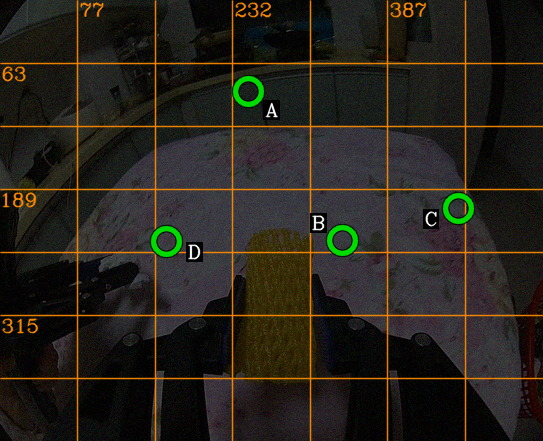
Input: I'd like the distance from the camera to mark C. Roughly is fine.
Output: 20 centimeters
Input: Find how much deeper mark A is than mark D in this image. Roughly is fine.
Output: 71 centimeters
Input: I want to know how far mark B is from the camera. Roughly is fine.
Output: 21 centimeters
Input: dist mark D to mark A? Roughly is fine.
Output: 97 centimeters
